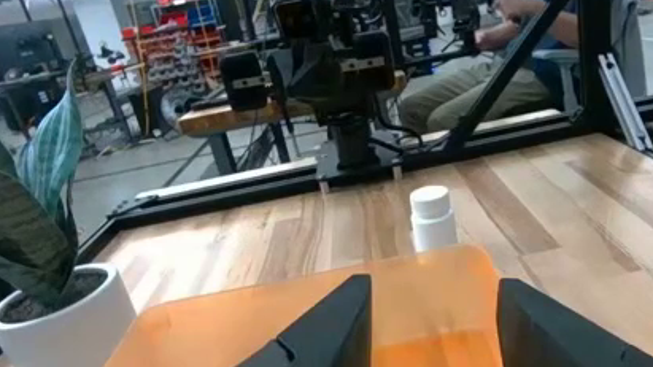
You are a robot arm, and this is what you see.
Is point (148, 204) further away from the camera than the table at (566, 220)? Yes.
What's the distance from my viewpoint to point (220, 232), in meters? 0.716
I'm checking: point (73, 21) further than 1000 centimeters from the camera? No.
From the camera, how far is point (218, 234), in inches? 28.0
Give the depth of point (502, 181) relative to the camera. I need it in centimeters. 65.0
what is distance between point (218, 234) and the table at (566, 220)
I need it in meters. 0.443
